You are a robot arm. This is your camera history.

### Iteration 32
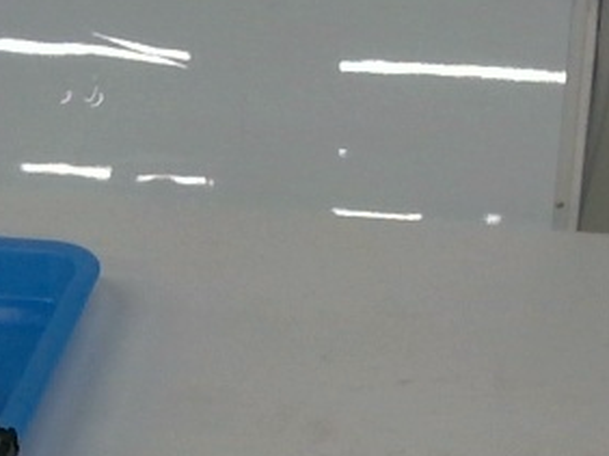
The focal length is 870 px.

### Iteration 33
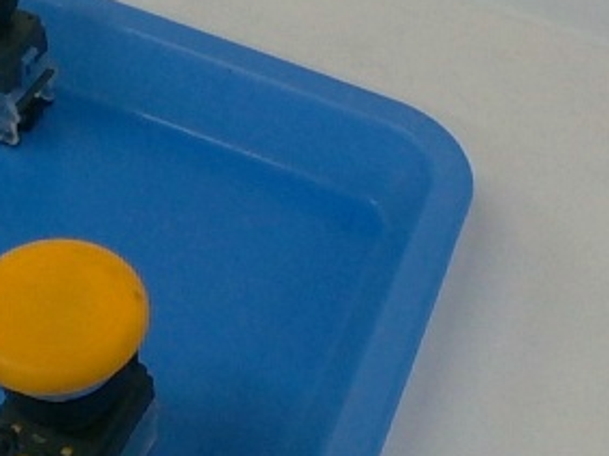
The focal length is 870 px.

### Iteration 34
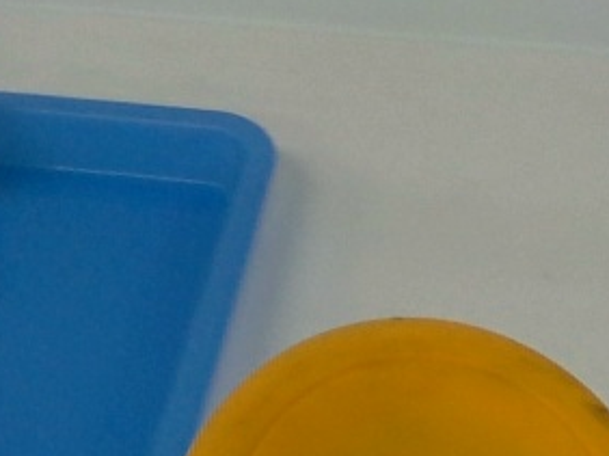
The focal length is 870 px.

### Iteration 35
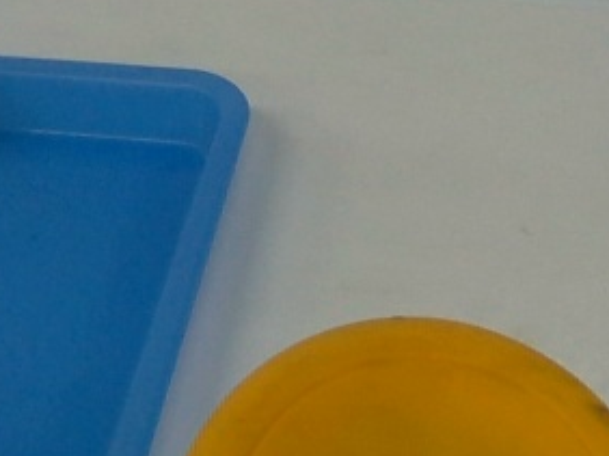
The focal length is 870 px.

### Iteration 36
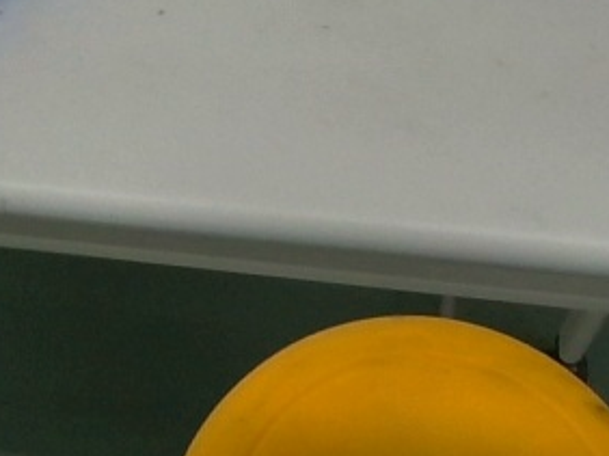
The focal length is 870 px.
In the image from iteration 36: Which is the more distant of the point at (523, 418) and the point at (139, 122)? The point at (139, 122)
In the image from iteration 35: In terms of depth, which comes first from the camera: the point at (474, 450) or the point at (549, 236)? The point at (474, 450)
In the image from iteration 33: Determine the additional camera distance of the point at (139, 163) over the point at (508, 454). About 0.057 m
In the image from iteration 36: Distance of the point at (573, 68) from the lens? About 0.482 m
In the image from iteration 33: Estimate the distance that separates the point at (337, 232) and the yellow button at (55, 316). About 0.147 m
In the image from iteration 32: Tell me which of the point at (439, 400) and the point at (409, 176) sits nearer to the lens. The point at (439, 400)
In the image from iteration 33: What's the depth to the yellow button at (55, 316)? About 0.173 m
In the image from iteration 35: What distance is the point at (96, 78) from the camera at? About 0.424 m
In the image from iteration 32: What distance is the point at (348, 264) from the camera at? About 0.580 m
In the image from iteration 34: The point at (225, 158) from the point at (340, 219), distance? About 0.063 m
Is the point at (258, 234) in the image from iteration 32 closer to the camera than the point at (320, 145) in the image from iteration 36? No
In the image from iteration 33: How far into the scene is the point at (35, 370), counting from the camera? About 0.165 m
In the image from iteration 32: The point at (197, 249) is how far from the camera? About 0.582 m
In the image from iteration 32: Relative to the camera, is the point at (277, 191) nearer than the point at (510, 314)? No
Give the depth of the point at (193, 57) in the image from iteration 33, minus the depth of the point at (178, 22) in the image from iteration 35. -0.202 m
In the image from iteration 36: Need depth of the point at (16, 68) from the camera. About 0.495 m
